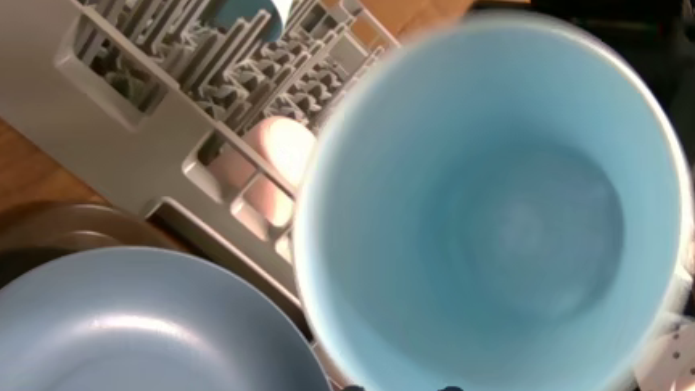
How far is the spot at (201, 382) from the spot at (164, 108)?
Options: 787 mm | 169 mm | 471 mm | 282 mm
169 mm
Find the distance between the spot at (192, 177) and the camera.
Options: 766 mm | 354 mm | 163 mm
354 mm
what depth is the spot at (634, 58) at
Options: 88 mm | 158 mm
158 mm
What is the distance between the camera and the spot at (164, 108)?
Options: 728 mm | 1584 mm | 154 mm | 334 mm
334 mm
